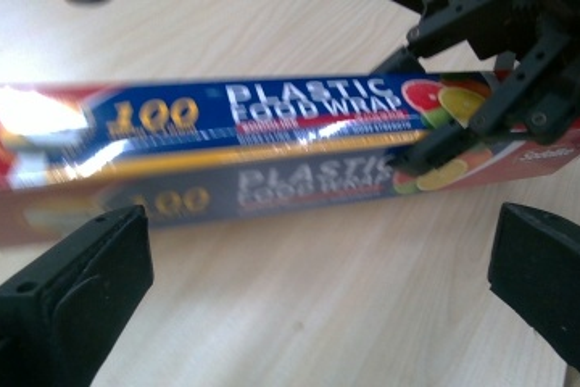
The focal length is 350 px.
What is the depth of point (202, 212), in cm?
17.8
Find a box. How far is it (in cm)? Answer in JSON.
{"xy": [239, 149], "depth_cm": 15.1}
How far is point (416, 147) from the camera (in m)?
0.172
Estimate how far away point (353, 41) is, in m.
0.382
